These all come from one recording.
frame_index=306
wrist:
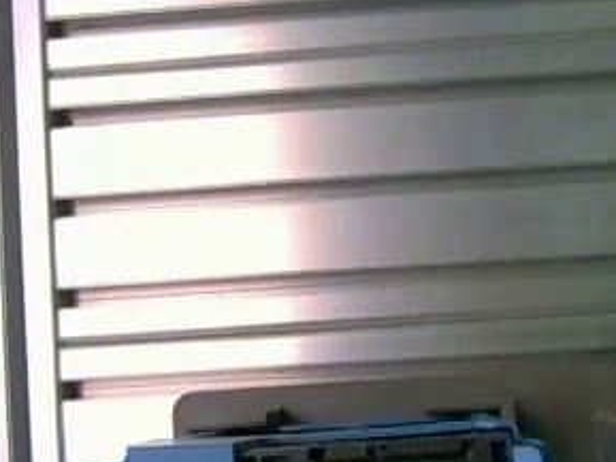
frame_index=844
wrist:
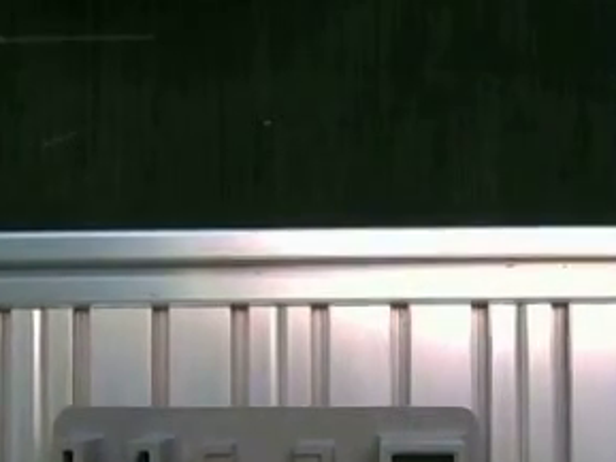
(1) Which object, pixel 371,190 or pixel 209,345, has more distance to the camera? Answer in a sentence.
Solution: Looking at pixel 371,190 and pixel 209,345, the one further back is pixel 371,190.
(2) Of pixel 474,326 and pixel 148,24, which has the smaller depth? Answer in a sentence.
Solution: Comparing pixel 474,326 with pixel 148,24, the nearer to the camera is pixel 474,326.
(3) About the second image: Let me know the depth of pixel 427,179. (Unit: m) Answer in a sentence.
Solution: Seen from the camera, pixel 427,179 lies at a depth of 1.230 m.
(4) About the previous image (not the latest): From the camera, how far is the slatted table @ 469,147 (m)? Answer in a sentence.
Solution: The slatted table @ 469,147 has a depth from the camera of 0.365 m.
